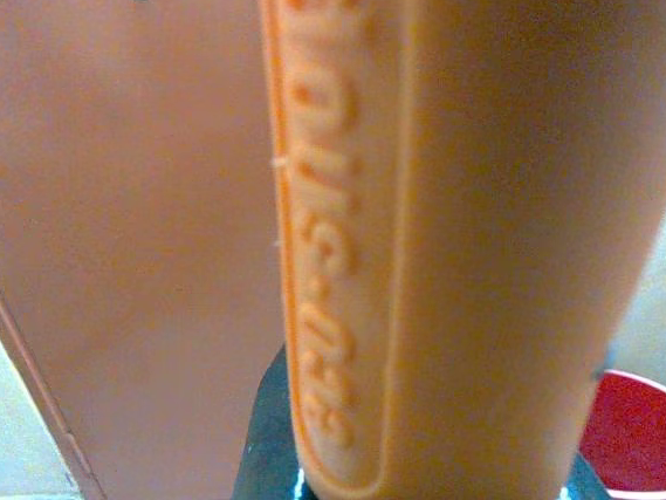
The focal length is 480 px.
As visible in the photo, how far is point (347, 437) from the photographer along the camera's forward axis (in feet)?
0.213

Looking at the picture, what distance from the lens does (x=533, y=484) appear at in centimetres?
6.1

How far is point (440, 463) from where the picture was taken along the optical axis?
60mm

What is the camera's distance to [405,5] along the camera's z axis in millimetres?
42

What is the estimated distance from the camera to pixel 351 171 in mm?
52

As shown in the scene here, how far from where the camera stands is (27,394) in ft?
2.966

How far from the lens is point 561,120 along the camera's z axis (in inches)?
1.71

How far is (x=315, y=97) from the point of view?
0.169 ft

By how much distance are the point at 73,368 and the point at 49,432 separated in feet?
0.586

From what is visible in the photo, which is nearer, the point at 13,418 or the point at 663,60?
the point at 663,60

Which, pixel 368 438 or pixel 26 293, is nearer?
pixel 368 438

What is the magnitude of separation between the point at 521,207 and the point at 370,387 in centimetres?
2.9

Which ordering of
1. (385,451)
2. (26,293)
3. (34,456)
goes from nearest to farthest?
(385,451) → (26,293) → (34,456)

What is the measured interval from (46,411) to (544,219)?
109.4 cm

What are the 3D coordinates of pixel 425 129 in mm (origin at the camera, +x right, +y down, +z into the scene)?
(9, -12, 46)

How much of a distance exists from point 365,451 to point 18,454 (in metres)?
1.184

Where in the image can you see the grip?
(436, 245)

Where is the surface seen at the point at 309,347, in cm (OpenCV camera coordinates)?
(-0.3, 1.4, 6.6)
